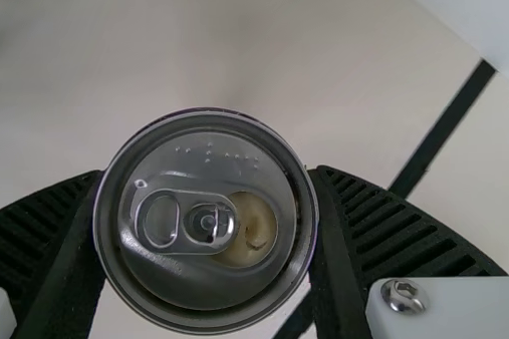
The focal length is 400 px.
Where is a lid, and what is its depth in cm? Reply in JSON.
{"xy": [205, 217], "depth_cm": 9.5}
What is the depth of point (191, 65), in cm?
34.0
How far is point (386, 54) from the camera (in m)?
0.35
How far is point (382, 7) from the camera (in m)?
0.36
